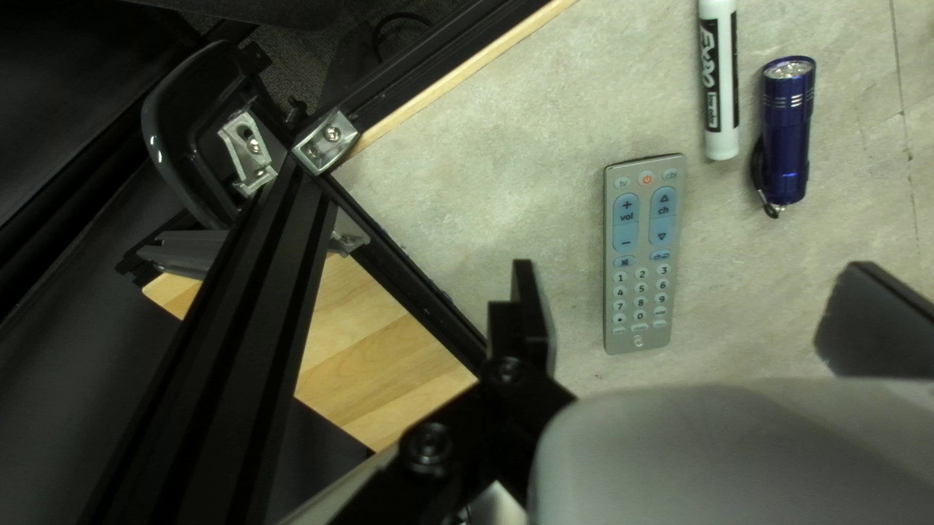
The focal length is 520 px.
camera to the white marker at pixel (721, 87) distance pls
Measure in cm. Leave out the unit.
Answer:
27.9
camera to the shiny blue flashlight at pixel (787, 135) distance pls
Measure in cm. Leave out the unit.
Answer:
29.6
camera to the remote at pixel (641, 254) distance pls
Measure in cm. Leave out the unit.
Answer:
33.5
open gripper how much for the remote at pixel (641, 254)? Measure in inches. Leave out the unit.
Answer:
1.9
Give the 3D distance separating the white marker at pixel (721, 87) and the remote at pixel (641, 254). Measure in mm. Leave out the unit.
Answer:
108
